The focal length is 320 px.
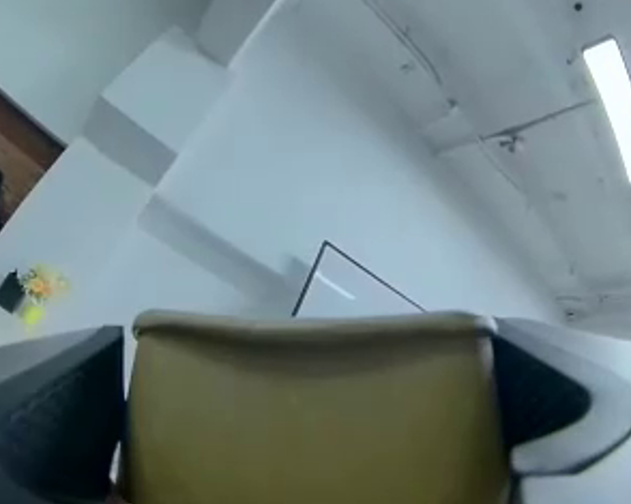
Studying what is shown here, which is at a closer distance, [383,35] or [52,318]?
[52,318]

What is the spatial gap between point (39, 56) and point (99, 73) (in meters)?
0.31

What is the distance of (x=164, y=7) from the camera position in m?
1.34

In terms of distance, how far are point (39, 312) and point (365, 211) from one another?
1777 millimetres

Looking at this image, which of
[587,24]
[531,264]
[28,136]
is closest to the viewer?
[28,136]

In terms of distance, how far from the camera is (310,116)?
6.085 ft

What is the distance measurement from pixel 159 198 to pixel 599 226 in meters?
3.89

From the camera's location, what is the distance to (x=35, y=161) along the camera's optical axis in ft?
3.77

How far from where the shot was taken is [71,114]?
1.13 meters

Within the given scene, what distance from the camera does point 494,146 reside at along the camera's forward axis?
2.25 meters

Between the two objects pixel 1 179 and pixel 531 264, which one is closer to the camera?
pixel 1 179

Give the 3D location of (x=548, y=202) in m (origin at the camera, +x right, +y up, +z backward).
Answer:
(2.288, 0.375, -2.812)

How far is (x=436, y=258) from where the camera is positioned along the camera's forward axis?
8.117 ft

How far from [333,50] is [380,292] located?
5.559ft

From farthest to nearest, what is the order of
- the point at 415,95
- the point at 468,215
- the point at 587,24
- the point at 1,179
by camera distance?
the point at 468,215, the point at 415,95, the point at 587,24, the point at 1,179

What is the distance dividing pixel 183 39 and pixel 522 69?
7.088 ft

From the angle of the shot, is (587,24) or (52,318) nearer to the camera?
(52,318)

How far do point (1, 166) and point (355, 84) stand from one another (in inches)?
86.45

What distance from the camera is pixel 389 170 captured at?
223.8 cm

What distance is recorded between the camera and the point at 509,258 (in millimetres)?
3247

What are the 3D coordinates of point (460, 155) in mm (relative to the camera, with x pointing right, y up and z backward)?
(1230, 765, -2518)

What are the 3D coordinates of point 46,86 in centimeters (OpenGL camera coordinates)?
(-121.1, 66.6, -104.5)

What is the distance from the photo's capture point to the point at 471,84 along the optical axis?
6.733 feet
